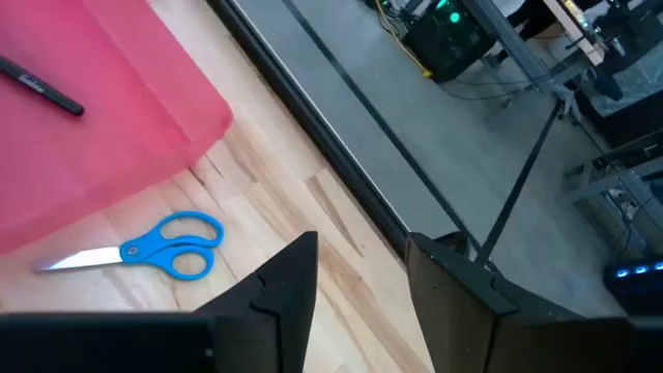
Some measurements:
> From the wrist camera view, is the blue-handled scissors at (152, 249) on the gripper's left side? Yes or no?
Yes.
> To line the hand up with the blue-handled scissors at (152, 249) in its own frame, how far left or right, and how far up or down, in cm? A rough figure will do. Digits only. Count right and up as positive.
-15, -8
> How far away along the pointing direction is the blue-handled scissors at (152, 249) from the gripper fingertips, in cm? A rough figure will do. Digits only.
13
